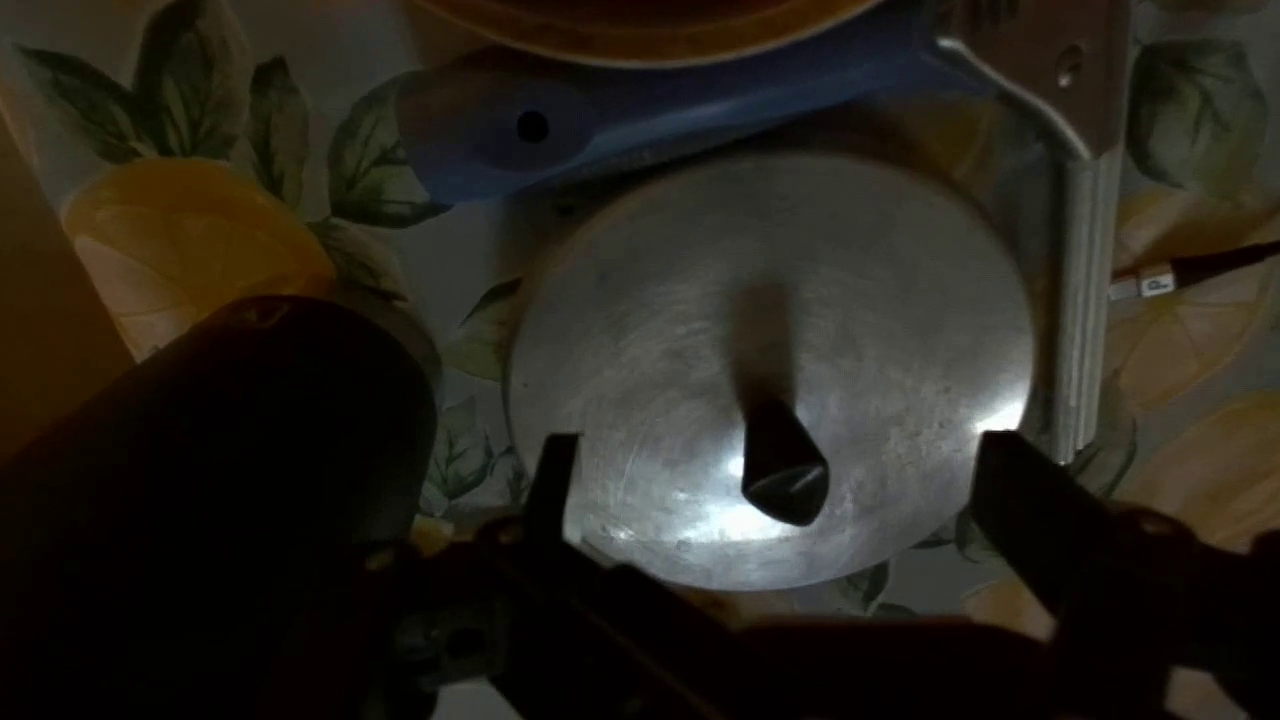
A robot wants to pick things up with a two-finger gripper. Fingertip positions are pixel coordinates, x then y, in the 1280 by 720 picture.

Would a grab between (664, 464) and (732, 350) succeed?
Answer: No

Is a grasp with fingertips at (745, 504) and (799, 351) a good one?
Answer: Yes

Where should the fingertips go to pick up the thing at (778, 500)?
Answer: [[693, 452], [851, 413]]

